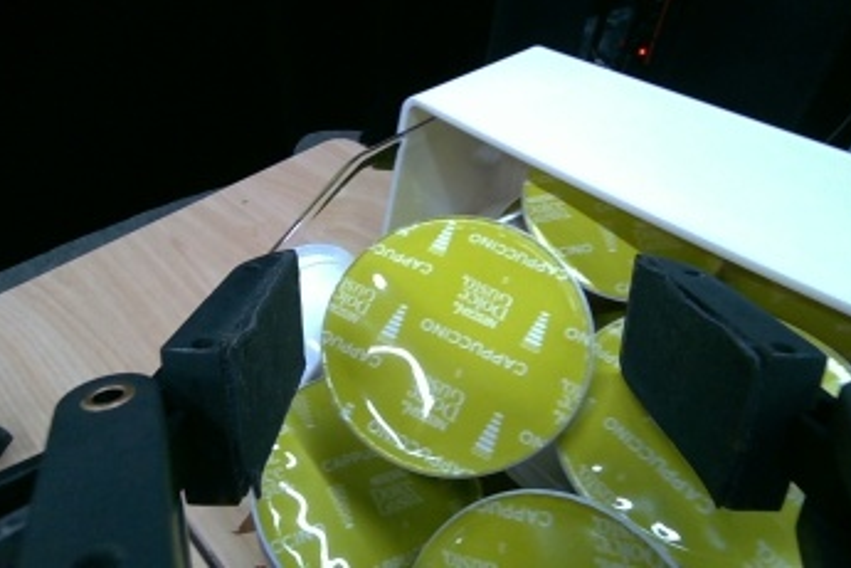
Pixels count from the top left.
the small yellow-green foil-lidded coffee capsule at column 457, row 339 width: 0.052 m.
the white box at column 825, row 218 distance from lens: 0.118 m.
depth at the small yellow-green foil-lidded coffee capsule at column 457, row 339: 0.105 m.
